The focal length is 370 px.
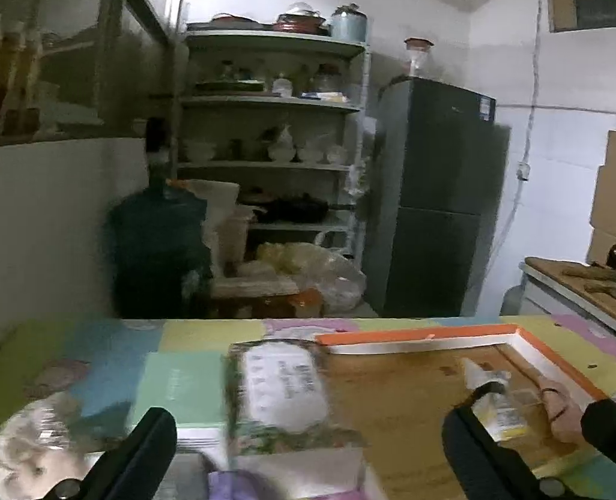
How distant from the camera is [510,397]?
33.5 cm

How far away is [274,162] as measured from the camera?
195.4cm

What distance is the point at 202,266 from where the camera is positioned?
1.050 m

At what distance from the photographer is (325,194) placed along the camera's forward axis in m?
2.296

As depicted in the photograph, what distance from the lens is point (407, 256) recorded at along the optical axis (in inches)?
80.62

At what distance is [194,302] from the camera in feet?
3.298

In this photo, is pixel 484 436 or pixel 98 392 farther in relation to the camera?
pixel 98 392

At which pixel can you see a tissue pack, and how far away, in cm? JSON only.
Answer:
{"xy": [281, 391], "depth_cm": 25.2}

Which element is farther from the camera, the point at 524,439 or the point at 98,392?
the point at 98,392

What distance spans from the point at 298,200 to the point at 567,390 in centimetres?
189.7

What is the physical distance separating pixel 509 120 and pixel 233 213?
1.784 meters

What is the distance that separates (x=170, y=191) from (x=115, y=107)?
0.516 m

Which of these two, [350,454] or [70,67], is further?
[70,67]

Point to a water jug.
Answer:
[156,243]

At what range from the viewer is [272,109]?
6.840 ft

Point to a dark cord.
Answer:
[558, 415]

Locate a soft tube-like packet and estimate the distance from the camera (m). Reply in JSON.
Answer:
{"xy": [498, 406], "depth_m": 0.272}

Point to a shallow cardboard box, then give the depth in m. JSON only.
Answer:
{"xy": [410, 337], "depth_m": 0.413}

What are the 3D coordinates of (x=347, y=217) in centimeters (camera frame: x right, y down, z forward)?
(23.1, -19.1, 214.6)

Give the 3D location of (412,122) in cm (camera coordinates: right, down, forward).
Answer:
(53.9, -68.5, 181.5)

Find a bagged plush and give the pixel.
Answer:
(35, 448)

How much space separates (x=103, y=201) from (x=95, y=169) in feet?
0.326

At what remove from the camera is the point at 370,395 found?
337 mm
